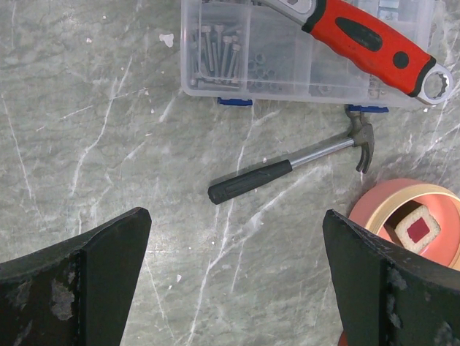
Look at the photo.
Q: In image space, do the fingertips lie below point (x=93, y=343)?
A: No.
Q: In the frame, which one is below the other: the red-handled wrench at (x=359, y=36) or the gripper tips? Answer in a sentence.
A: In the frame, the gripper tips are below the red-handled wrench at (x=359, y=36).
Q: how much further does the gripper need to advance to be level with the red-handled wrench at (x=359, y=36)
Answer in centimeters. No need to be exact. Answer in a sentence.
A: Counting only the direction the gripper points, the red-handled wrench at (x=359, y=36) is ahead of the jaw tips by 15 cm.
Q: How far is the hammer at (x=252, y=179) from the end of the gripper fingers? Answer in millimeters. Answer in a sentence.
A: The distance separating the hammer at (x=252, y=179) from the fingertips is 145 mm.
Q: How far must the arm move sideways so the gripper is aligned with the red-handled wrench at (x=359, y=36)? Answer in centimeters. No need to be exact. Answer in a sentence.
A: For the fingers to line up with the red-handled wrench at (x=359, y=36), the hand should shift 9 cm right.
